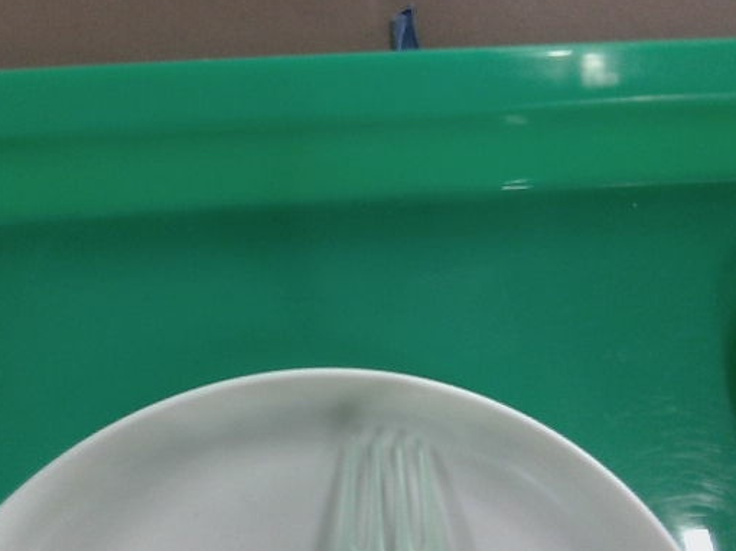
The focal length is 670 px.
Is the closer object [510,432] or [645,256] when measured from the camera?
[510,432]

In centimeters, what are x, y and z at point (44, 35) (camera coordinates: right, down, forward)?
(-8.1, -6.0, 16.6)

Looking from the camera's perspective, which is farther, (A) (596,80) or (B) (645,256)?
(B) (645,256)

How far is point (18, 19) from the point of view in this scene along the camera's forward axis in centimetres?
16.6

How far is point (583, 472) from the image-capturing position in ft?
0.500

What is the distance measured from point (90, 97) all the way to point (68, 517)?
3.48 inches

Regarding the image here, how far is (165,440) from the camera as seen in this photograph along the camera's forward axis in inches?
5.63

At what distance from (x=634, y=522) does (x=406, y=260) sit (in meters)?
0.080

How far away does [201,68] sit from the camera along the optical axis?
135 mm

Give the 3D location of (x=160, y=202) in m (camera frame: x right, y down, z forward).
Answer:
(-0.050, -0.018, 0.160)

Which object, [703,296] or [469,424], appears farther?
[703,296]

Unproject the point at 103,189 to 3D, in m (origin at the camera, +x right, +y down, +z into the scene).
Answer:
(-0.062, -0.020, 0.155)

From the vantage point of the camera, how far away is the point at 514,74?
0.141 meters

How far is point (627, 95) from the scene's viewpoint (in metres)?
0.143

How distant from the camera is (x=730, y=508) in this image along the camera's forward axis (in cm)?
16.9

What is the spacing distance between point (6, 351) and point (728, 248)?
0.180m

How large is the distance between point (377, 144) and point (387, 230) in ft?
0.074

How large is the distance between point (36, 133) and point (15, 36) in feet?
0.168

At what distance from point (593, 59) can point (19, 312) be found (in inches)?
5.53

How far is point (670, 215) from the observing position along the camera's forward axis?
175 mm

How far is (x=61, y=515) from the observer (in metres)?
0.140
